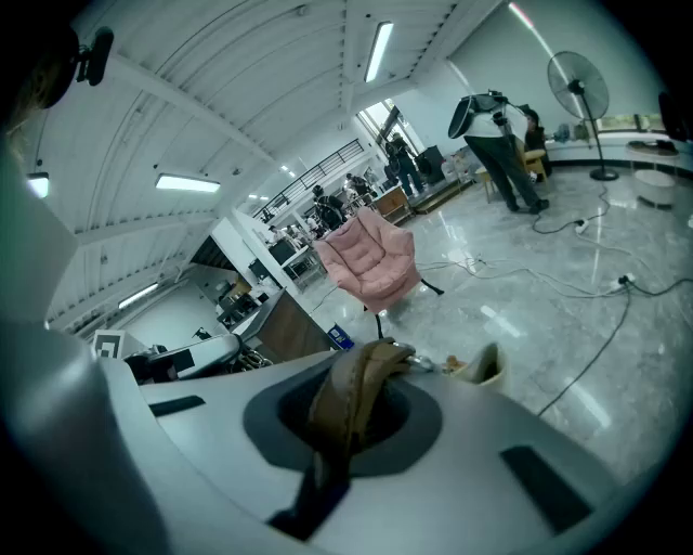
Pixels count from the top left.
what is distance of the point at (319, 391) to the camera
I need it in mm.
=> 74
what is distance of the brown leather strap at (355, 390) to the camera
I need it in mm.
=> 68
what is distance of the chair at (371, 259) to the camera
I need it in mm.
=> 1388
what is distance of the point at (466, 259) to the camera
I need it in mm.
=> 1290
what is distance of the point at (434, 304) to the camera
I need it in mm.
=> 1149
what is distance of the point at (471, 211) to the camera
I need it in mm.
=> 1890
